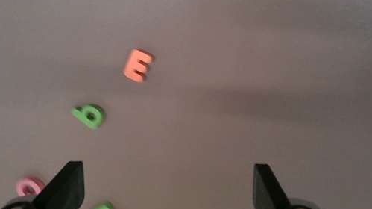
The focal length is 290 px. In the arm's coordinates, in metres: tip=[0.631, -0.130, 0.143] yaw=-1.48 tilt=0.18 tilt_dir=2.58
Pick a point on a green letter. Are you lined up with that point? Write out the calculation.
Green letter: at (88, 115)
Spot straight below the gripper: (192, 95)
Offset right in the image: about -0.117 m
Offset up in the image: about -0.027 m
Image right, in the arm's axes = (cos(yaw), sin(yaw)) = (cos(-1.48), sin(-1.48)) = (0.091, -0.996)
Image up, in the arm's axes = (-sin(yaw), cos(yaw)) = (0.996, 0.091)
Move = offset right * image right + offset up * image up = -0.117 * (0.091, -0.996) + (-0.027) * (0.996, 0.091) = (-0.038, 0.114) m
Target = tip + move = (0.631, -0.130) + (-0.038, 0.114) = (0.593, -0.016) m
Distance to move = sqrt((-0.038)^2 + 0.114^2) = 0.120 m
Lined up (within 0.02 m)? 0.120 >= 0.02, so no
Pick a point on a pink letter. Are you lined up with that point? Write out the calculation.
Pink letter: at (31, 186)
Spot straight below the gripper: (192, 95)
Offset right in the image: about -0.207 m
Offset up in the image: about -0.128 m
Image right, in the arm's axes = (cos(yaw), sin(yaw)) = (cos(-1.48), sin(-1.48)) = (0.091, -0.996)
Image up, in the arm's axes = (-sin(yaw), cos(yaw)) = (0.996, 0.091)
Move = offset right * image right + offset up * image up = -0.207 * (0.091, -0.996) + (-0.128) * (0.996, 0.091) = (-0.146, 0.195) m
Target = tip + move = (0.631, -0.130) + (-0.146, 0.195) = (0.485, 0.065) m
Distance to move = sqrt((-0.146)^2 + 0.195^2) = 0.244 m
Lined up (within 0.02 m)? 0.244 >= 0.02, so no
